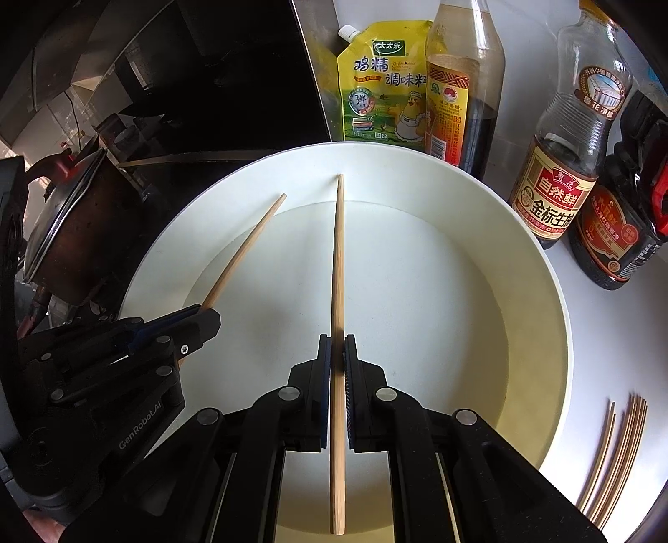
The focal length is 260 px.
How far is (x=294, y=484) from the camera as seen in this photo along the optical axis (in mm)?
125

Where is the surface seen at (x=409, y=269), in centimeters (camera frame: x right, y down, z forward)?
(5.3, -1.1, 18.1)

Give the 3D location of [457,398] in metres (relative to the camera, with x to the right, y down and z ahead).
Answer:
(0.076, 0.071, 0.135)

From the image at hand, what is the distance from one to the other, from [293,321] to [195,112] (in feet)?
1.243

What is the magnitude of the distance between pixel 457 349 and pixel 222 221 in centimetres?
21.2

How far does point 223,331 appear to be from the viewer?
18.5 cm

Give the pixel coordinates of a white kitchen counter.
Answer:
(618, 334)

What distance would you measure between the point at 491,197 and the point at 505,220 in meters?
0.017

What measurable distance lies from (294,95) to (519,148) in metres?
0.274

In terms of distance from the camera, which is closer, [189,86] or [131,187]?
[131,187]

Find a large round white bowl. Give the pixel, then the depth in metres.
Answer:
[459, 259], 0.176 metres

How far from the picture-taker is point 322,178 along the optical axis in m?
0.204

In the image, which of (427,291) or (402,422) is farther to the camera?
(427,291)

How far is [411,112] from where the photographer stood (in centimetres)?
23.1

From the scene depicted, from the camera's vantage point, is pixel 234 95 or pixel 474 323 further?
pixel 234 95

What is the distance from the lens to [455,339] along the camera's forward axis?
0.499ft

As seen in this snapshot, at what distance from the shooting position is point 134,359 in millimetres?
82

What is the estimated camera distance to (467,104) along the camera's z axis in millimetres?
137

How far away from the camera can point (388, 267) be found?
0.606 feet

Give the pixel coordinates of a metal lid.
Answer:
(54,216)
